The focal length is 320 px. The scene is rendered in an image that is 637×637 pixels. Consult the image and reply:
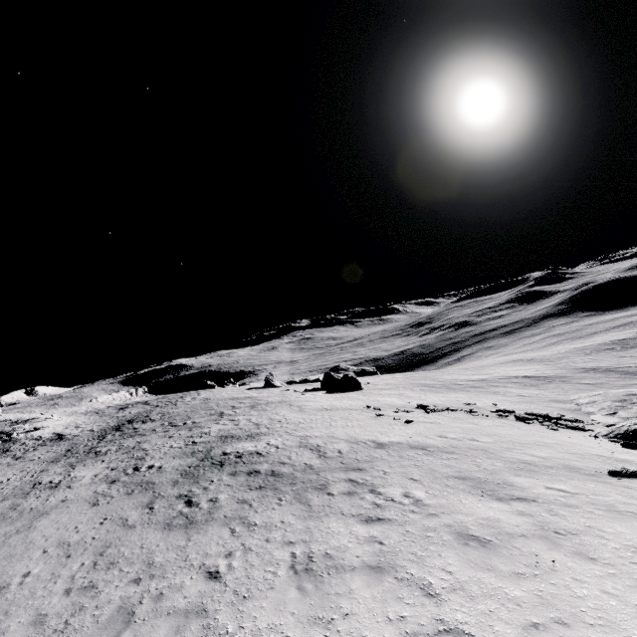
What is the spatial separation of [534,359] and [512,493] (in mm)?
61952

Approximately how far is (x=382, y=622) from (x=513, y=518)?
4.90 metres

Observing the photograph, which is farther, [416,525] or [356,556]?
[416,525]

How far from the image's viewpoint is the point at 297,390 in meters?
42.9

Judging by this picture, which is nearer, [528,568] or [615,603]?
[615,603]

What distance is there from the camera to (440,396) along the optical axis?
3538 cm

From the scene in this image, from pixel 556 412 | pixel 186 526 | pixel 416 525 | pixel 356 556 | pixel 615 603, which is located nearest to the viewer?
pixel 615 603

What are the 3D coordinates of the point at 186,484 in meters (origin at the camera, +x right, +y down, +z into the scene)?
(-6.24, 7.84, 15.07)

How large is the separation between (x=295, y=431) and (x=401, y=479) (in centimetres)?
1019

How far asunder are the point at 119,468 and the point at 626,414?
35.6 metres

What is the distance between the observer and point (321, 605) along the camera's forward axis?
21.1 ft

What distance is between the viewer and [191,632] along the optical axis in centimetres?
634

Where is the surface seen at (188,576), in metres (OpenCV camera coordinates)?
(-3.34, 6.64, 8.19)

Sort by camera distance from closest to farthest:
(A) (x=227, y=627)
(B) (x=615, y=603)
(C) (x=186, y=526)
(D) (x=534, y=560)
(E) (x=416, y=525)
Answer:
(B) (x=615, y=603) < (A) (x=227, y=627) < (D) (x=534, y=560) < (E) (x=416, y=525) < (C) (x=186, y=526)

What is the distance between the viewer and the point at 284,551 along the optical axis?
8.48m

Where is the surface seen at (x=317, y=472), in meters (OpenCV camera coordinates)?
(-0.06, 6.62, 13.71)

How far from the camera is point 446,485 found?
36.6 feet

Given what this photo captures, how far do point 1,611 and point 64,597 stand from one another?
5.40 ft

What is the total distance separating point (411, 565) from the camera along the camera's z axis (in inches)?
281

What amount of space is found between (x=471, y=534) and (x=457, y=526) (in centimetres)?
50

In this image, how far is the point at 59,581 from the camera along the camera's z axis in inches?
360

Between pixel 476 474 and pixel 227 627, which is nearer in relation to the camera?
pixel 227 627

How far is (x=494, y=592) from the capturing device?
6023 millimetres
